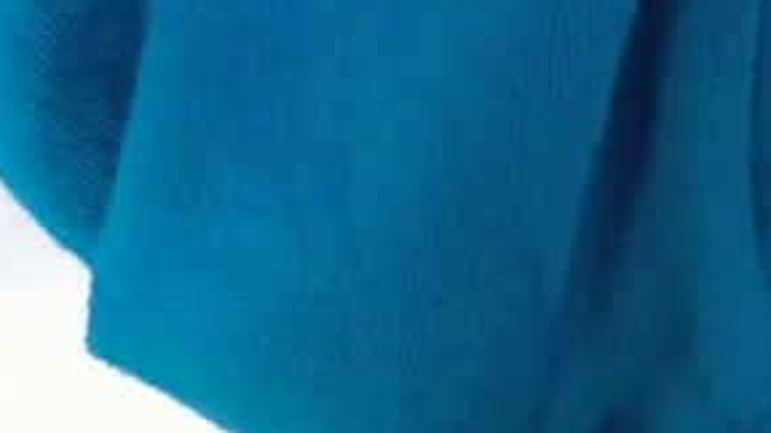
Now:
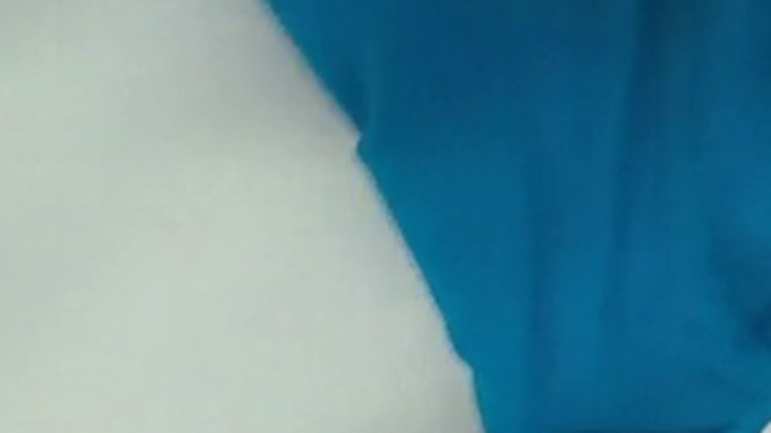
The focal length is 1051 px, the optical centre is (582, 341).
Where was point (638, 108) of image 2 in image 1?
[661, 243]
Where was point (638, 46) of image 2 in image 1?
[635, 153]
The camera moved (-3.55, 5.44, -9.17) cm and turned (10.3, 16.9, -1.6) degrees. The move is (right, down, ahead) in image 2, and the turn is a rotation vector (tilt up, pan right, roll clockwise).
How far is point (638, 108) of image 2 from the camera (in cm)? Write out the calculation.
Same point in image 1: (661, 243)
Lens distortion: small
Corrected for the turn = (661, 243) rotated by (-10.3, -16.9, 1.6) degrees = (346, 432)
Parallax in y = 432 - 108 = 324 px
Pixels from centre = 432 - 341 = 91 px
Depth = (focal length · move down - pixels from centre · move ahead) / parallax = (1051 · 5.44 - 91 · (-9.17)) / 324 = (5717.44 - (-834.47)) / 324 = 6551.91 / 324 = 20.2 cm
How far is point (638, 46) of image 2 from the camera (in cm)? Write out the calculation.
Same point in image 1: (635, 153)
Lens distortion: small
Corrected for the turn = (635, 153) rotated by (-10.3, -16.9, 1.6) degrees = (323, 340)
Parallax in x = 323 - 638 = -315 px
Pixels from centre = 323 - 582 = -259 px
Depth = (focal length · move right - pixels from centre · move ahead) / parallax = (1051 · (-3.55) - (-259) · (-9.17)) / (-315) = (-3731.05 - 2375.03) / (-315) = -6106.08 / (-315) = 19.4 cm
